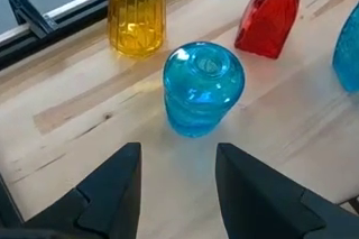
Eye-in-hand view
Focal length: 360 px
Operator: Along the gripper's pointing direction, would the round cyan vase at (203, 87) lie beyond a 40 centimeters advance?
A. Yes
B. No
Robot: B
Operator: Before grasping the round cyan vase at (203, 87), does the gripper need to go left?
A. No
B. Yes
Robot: A
